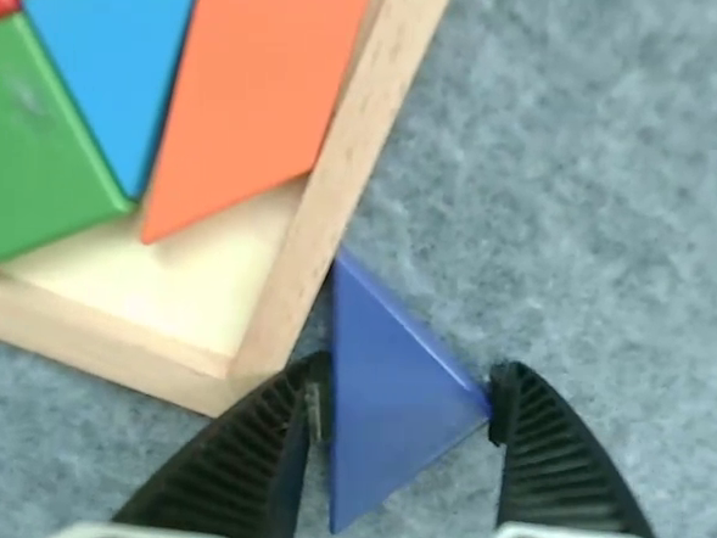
> How far is the point at (648, 262) from where the picture was taken?
111 mm
> How far is the dark blue triangle at (384, 394) from where the picture was taken?
109 mm
> How far is the point at (483, 504) from where the picture was taken?
131 mm
> How far is the point at (458, 379) from where the picture was taken?
107 mm
> How far is the point at (407, 432) from where the picture was taken?
111 mm
